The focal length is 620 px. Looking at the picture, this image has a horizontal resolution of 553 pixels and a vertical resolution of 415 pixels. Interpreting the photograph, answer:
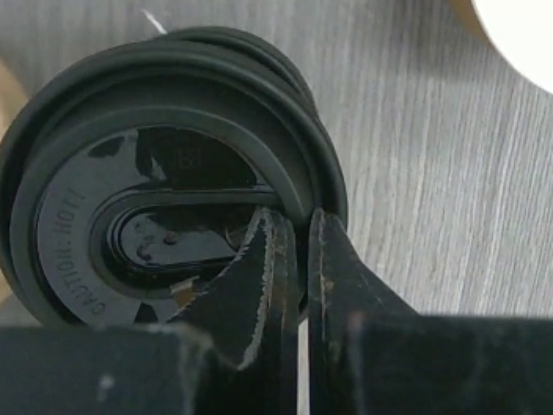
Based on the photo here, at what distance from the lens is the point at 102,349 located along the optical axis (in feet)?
0.12

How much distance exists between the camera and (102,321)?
15.3 centimetres

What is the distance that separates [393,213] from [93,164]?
0.16m

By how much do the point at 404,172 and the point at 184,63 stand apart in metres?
0.14

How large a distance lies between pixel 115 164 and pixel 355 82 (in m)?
0.14

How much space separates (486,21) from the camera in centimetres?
15.3

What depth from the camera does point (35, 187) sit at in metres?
0.14

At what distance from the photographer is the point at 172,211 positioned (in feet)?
0.47

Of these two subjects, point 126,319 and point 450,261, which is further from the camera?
point 450,261

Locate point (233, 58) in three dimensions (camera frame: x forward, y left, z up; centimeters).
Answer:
(13.9, 1.0, 3.4)

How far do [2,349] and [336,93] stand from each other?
22.6cm

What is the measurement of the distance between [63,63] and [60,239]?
0.425 feet

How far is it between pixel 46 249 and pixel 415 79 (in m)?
0.16

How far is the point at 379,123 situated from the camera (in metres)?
0.25

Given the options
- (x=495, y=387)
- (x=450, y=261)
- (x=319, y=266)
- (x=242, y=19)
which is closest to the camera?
(x=495, y=387)

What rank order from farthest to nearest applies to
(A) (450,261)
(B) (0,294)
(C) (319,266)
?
(A) (450,261)
(B) (0,294)
(C) (319,266)

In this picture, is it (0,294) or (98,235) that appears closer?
(98,235)

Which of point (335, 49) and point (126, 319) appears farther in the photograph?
point (335, 49)

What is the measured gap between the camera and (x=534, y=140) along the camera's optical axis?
0.26m

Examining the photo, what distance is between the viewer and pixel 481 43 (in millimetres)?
243

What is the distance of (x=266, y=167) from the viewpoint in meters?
0.14

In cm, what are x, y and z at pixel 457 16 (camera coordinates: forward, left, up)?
(23.1, -7.1, 7.4)

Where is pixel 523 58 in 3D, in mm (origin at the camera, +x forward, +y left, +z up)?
(156, -65, 39)
